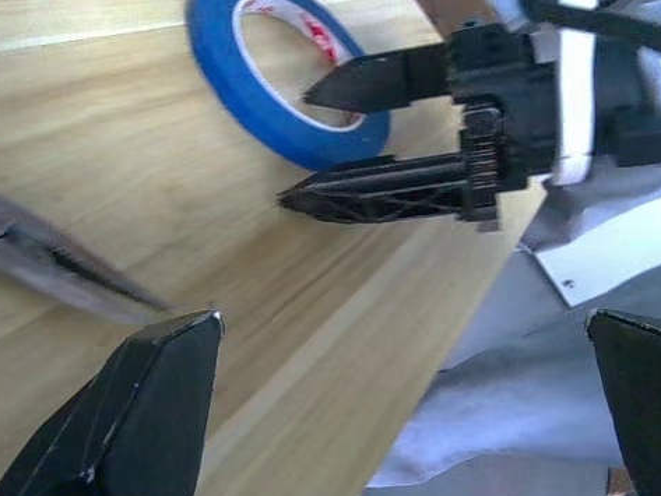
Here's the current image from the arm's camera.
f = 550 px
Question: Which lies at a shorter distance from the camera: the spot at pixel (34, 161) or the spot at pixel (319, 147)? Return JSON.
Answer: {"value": "spot at pixel (34, 161)"}

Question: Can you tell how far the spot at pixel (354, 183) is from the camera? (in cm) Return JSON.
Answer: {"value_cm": 20.9}

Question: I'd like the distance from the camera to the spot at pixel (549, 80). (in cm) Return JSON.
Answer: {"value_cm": 18.8}

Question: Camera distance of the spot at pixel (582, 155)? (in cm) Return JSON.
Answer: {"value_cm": 19.1}

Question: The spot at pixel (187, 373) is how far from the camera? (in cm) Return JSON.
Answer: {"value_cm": 8.7}

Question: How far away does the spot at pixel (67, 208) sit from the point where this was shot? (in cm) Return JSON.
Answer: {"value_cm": 16.8}

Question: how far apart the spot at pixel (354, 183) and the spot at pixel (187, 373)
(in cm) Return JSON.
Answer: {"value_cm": 13.3}

